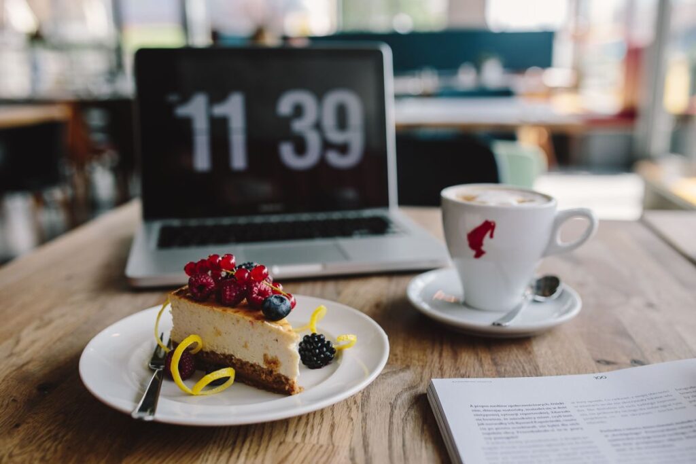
Say the depth of the slice of cheesecake located at (238, 342).
A. 25.8 inches
B. 56.3 inches
Answer: A
Say the depth of the laptop keyboard located at (272, 230).
A. 60.8 inches
B. 23.7 inches
C. 38.0 inches
D. 97.4 inches
Answer: C
Say the depth of the cheesecake crust located at (249, 373).
A. 5.7 inches
B. 25.2 inches
C. 53.0 inches
D. 12.0 inches
Answer: B
